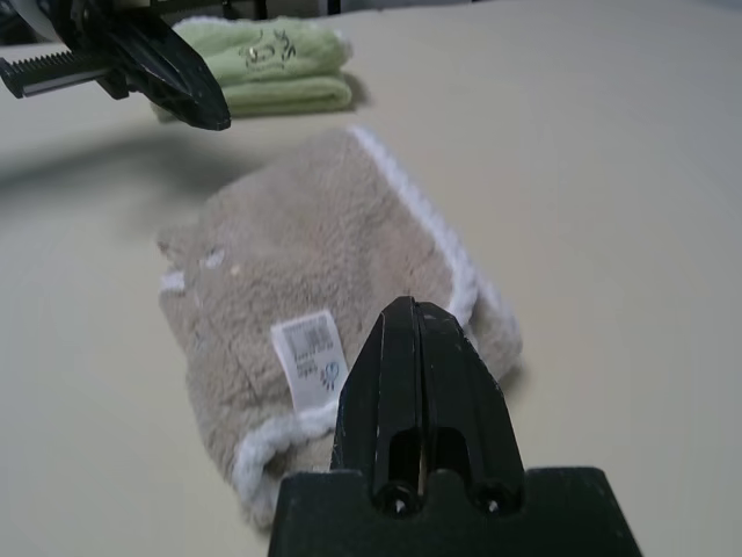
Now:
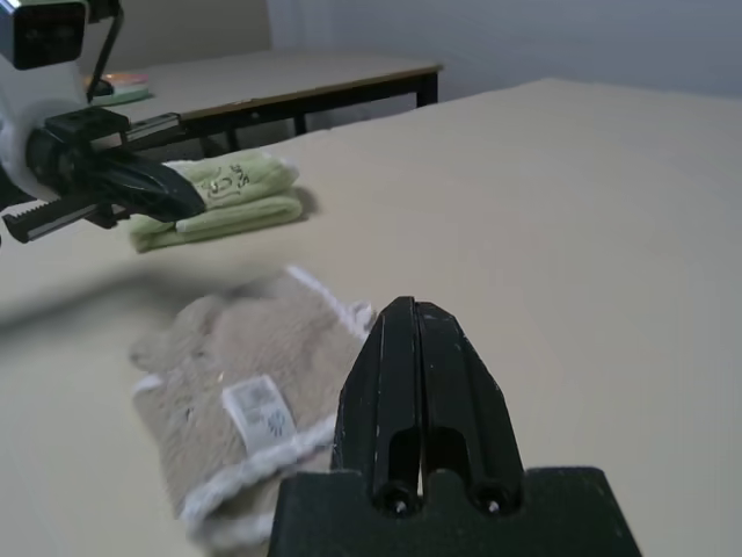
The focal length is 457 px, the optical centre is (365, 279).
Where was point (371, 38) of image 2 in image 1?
out of view
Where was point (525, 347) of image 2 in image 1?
[606, 295]
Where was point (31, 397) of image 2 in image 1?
[38, 268]
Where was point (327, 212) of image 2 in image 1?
[377, 105]
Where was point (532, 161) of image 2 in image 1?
[612, 85]
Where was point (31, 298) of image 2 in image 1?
[36, 154]
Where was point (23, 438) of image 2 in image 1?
[29, 313]
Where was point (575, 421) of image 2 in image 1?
[662, 389]
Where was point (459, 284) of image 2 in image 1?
[530, 212]
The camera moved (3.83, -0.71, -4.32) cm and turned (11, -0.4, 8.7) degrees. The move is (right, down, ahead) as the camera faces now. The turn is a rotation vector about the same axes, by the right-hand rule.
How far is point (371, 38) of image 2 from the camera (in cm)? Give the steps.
Match in image 1: out of view, so can't triangulate
Depth ≈ 180.7 cm
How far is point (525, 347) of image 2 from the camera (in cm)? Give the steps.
Match in image 1: (606, 295)
Lens distortion: small
Corrected for the turn = (606, 295) rotated by (-11, 0.4, -8.7) degrees = (621, 346)
Parallax in x = 621 - 525 = 96 px
Pixels from centre = 621 - 365 = 256 px
Depth = (focal length · move right - pixels from centre · move ahead) / parallax = (457 · 3.83 - 256 · (-4.32)) / 96 = (1750.31 - (-1105.92)) / 96 = 2856.23 / 96 = 29.8 cm
